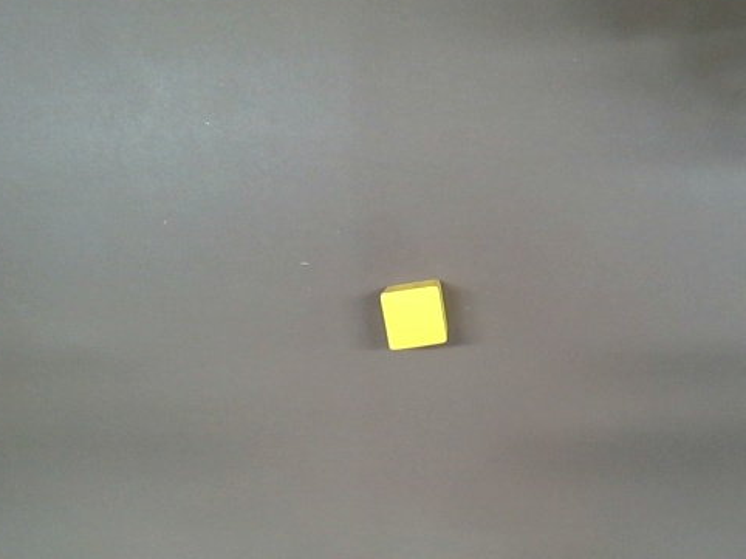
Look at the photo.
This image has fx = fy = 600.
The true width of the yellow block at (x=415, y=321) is 5 cm.
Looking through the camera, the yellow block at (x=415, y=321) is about 51 cm away.
